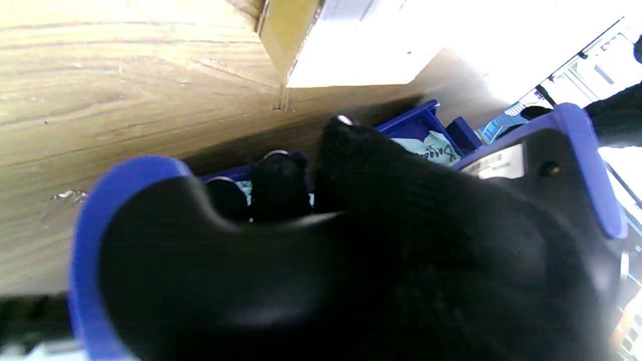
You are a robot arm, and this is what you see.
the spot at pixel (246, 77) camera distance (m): 0.193
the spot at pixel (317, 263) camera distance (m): 0.072
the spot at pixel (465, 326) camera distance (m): 0.062
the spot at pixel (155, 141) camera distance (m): 0.199
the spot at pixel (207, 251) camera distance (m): 0.066
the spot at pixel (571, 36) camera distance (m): 0.570
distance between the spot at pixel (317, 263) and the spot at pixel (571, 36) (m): 0.790
